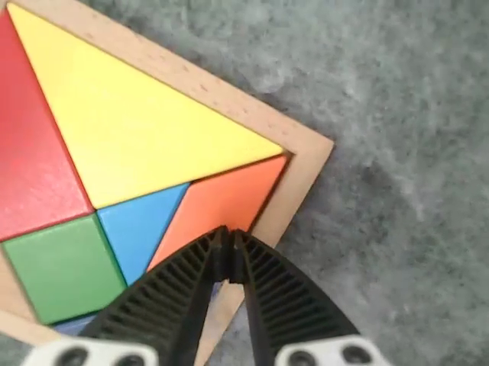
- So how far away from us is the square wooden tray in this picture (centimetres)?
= 12.4
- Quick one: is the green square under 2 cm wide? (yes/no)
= no
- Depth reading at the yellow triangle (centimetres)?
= 12.1
